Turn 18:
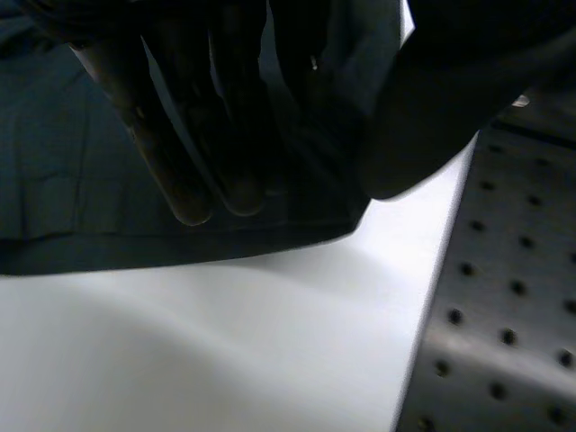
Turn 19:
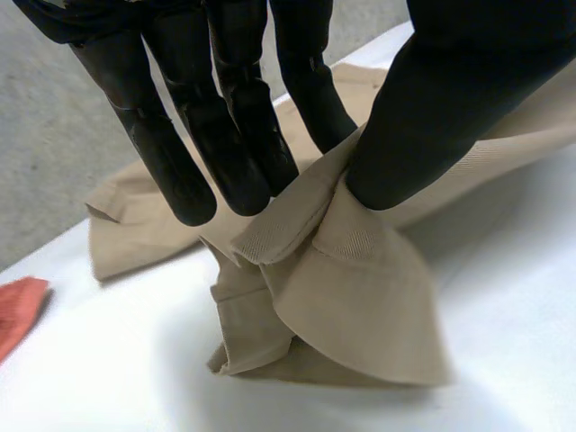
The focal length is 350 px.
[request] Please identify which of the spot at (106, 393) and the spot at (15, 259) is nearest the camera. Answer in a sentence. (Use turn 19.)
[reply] In the comparison between the spot at (106, 393) and the spot at (15, 259), the closer to the camera is the spot at (106, 393).
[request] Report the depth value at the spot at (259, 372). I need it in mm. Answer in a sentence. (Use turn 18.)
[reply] The spot at (259, 372) has a depth from the camera of 237 millimeters.
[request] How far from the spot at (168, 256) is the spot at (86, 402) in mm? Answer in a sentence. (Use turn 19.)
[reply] The straight-line distance between the spot at (86, 402) and the spot at (168, 256) is 127 millimeters.
